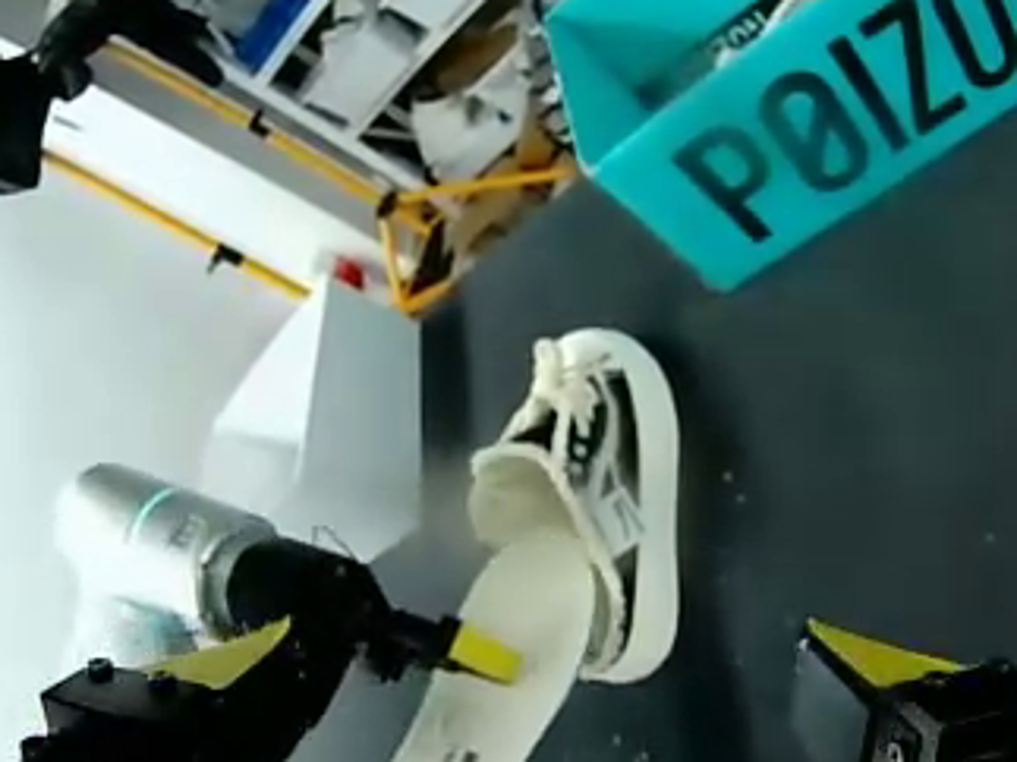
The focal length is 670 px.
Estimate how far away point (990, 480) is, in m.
0.294
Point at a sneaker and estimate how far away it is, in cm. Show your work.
Position in the image: (584, 461)
Edges: (470, 506), (675, 506)
Span in pixels = 675 - 470 = 205 px
Physical span ≈ 13.5 cm
Distance = focal length · physical span / span in pixels = 670 · 13.5 / 205 = 44.1 cm
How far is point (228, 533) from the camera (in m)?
0.400
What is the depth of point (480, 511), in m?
0.434
